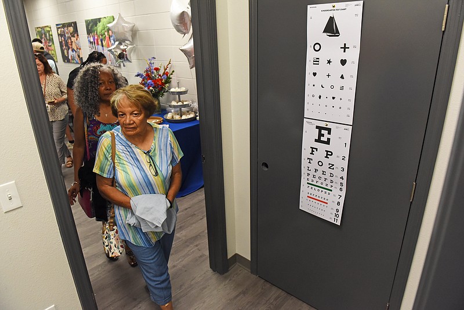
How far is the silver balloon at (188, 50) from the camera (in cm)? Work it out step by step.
Endpoints: (191, 35), (194, 67)
Physical size ≈ 33.5 cm
Apparent size = sqrt((194 - 191)^2 + (67 - 35)^2) = 32 px
Focal length ≈ 320 px
Depth = focal length * physical size / apparent size = 320 * 33.5 / 32 = 335.0 cm
